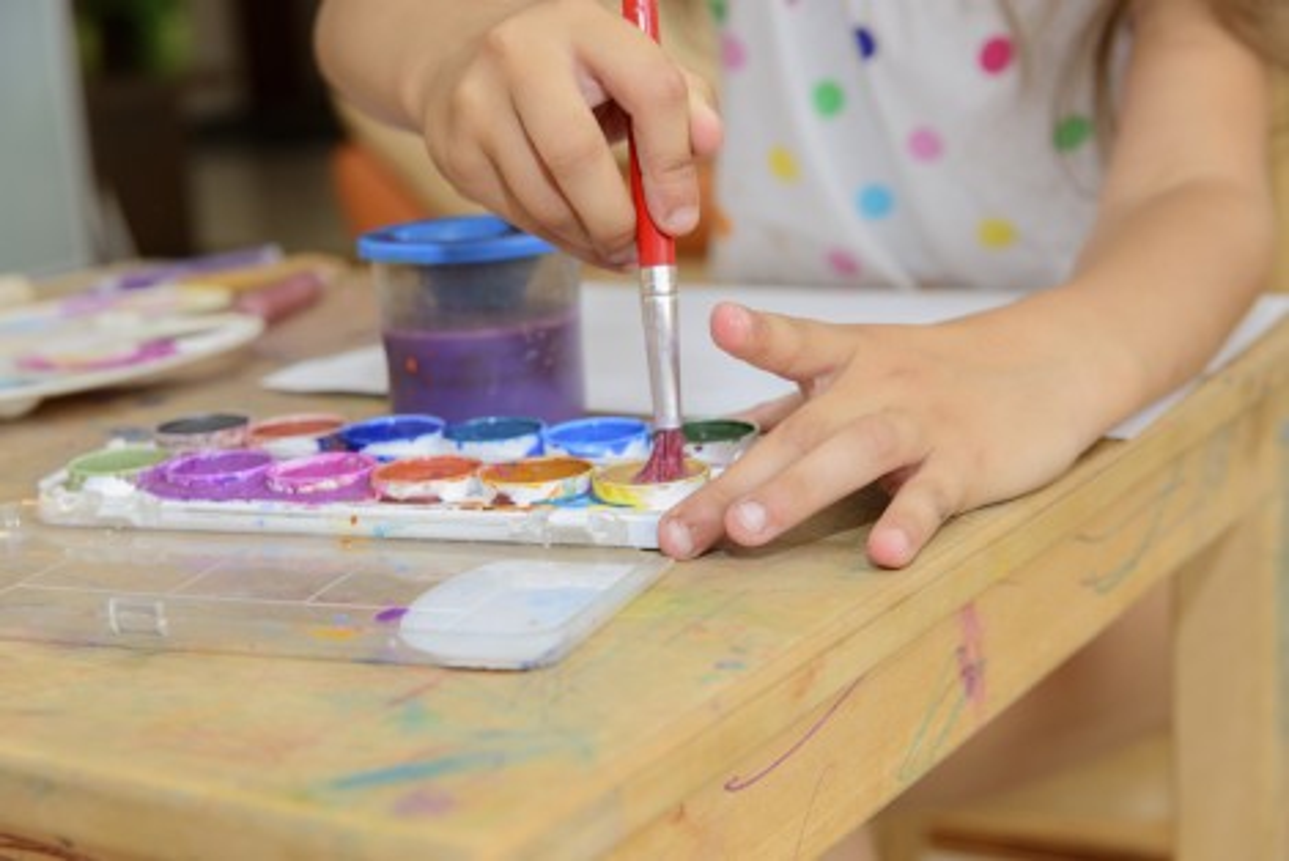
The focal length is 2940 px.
Input: depth from camera for the plastic container near (478, 319)
(A) 53.1 cm
(B) 84.2 cm
Output: B
Input: If you measured the watercolour paint palette near (346, 536) with a tape, what would you get along its longest side?
(A) 8.9 cm
(B) 4.3 cm
(C) 18.5 cm
Output: C
Input: teleop here, will the plastic container near (478, 319) fit between the pads at 4.8 cm open?
(A) Yes
(B) No
Output: B
Input: closest to cam between the white plastic palette tray near (357, 516) and the blue container lid near (451, 242)?
(A) the white plastic palette tray
(B) the blue container lid
Output: A
Input: From where this photo was taken, how far away is the watercolour paint palette near (346, 536)?
(A) 72.4 cm
(B) 46.4 cm
Output: A
